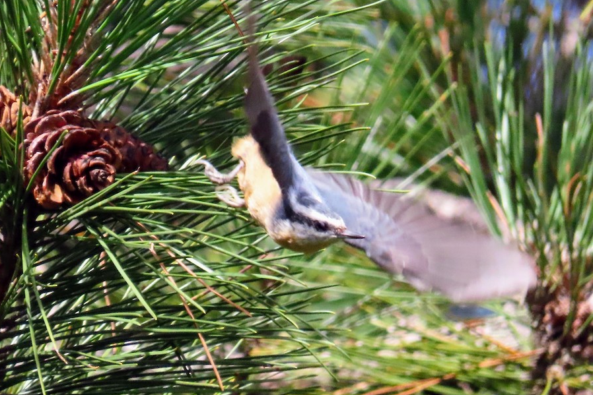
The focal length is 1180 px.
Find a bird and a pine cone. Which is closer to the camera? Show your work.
Bird: at (360, 215), depth ~ 47.5 cm
Pine cone: at (81, 155), depth ~ 39.8 cm
Compare the depths: 39.8 < 47.5
Closer: pine cone
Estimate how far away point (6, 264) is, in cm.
41.1
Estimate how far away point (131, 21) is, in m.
0.411
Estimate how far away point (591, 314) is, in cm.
52.7
